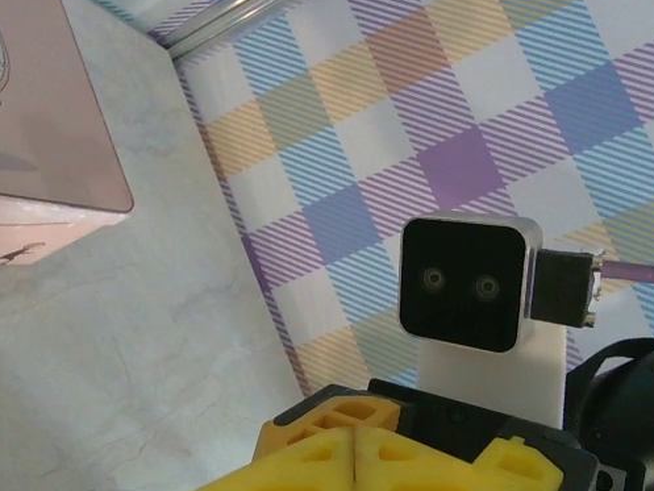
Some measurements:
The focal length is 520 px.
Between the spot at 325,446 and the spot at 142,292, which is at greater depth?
spot at 142,292
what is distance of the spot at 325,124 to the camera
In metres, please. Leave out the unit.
0.732
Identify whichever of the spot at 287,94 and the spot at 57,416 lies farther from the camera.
spot at 287,94
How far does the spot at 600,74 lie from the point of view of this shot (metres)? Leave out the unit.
0.632
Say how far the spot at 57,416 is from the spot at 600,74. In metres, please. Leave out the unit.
0.676
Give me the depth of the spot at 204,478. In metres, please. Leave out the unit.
0.424
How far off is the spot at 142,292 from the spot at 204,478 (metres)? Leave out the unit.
0.165
